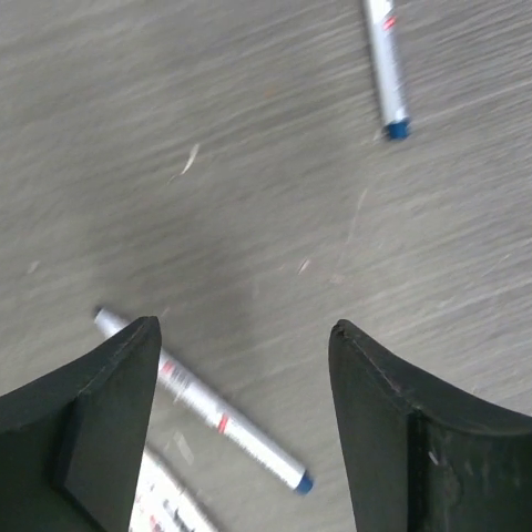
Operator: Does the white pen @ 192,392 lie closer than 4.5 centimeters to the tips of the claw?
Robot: no
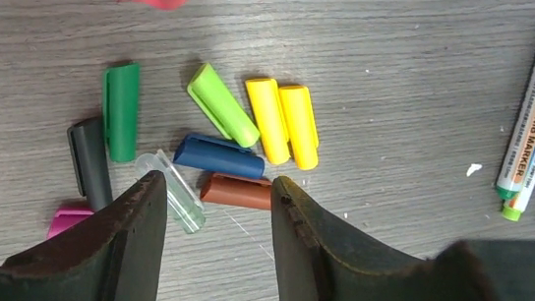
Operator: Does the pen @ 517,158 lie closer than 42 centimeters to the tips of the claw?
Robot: yes
